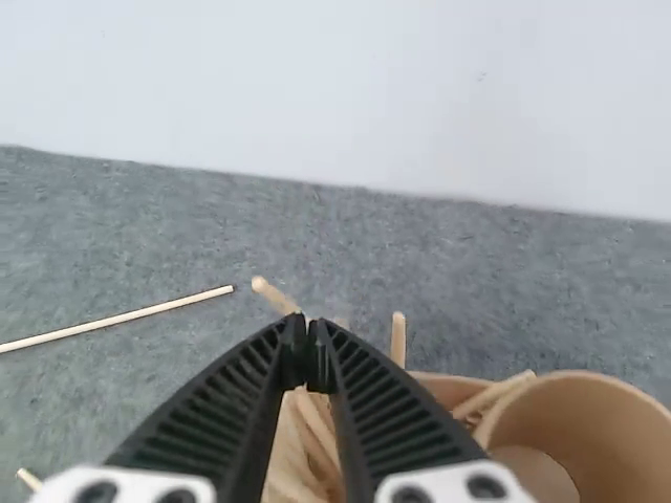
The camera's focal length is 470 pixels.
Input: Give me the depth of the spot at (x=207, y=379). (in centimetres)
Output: 10.2 cm
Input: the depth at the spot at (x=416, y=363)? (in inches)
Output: 14.2 in
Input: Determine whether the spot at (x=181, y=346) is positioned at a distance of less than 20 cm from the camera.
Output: no
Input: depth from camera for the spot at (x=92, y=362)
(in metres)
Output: 0.347 m
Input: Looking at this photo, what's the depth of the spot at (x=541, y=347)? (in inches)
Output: 14.7 in
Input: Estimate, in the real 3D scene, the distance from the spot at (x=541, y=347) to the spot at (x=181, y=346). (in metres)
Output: 0.278 m
